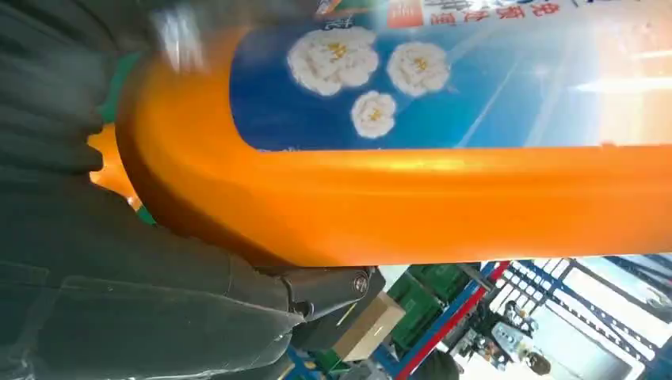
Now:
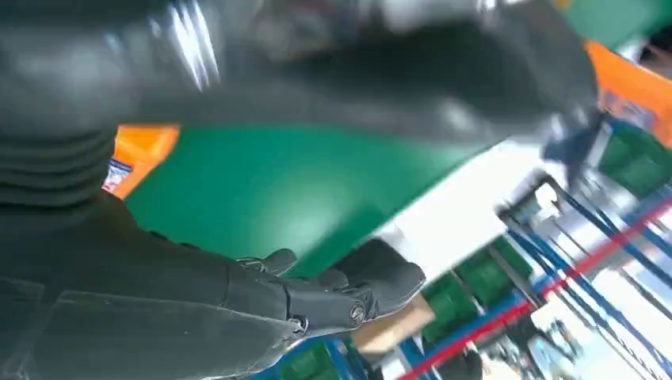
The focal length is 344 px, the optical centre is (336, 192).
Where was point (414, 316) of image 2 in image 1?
[387, 316]
